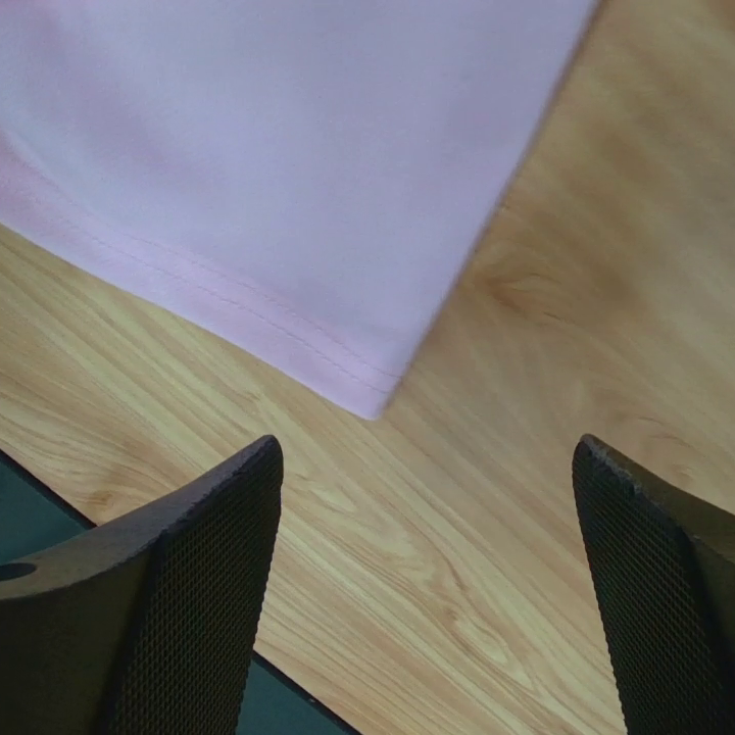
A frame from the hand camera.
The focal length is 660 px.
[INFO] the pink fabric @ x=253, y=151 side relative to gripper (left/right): left
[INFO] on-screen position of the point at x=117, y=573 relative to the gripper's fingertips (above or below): below
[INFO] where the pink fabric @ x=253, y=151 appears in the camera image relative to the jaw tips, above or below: above
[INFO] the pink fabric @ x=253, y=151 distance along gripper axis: 8.1 centimetres
